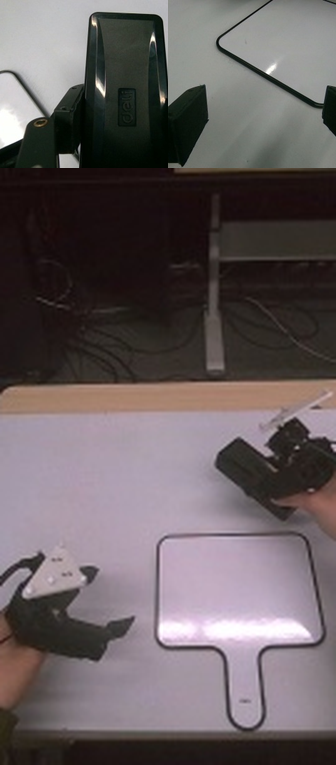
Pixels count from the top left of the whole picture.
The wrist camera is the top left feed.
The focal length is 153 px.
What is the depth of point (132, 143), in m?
0.07
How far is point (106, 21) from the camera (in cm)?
8.6
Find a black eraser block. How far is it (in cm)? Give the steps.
Position in the image: (125, 92)
Endpoints: (85, 89), (166, 89)
Size in the image = 166 - 85 = 81 px
Physical size ≈ 4.2 cm
Distance from the camera = focal length · physical size / size in the image = 153 · 4.2 / 81 = 7.9 cm
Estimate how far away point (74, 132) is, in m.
0.06
